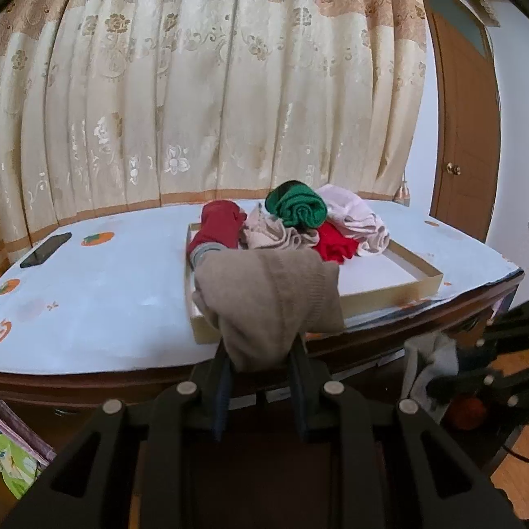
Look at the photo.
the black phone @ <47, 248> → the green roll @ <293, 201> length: 52 cm
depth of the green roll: 30 cm
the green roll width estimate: 6 cm
